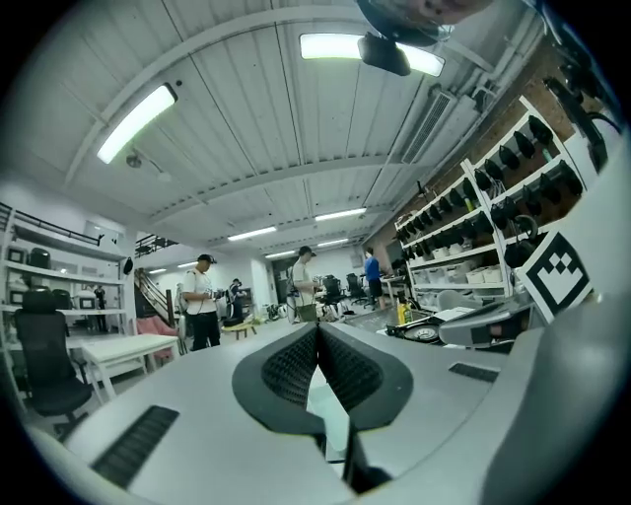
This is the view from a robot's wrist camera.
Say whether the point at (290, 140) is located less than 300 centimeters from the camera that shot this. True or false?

true

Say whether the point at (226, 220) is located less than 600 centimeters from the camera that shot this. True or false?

true

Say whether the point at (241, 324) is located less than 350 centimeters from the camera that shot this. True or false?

true

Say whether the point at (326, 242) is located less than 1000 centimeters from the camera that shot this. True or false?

true

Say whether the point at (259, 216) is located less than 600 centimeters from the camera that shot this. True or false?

true

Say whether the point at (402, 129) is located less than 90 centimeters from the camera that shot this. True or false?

false

